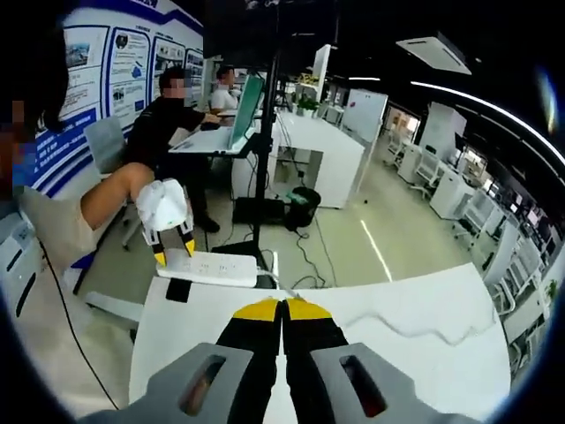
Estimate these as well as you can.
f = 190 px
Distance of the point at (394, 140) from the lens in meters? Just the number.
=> 3.49
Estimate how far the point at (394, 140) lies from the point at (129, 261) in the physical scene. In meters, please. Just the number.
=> 4.96
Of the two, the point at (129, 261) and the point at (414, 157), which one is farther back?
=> point at (414, 157)
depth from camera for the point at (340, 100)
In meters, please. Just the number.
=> 4.29
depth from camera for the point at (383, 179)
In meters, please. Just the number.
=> 3.01
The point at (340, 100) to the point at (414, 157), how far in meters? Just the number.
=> 2.70
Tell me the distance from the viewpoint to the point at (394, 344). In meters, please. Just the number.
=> 0.27
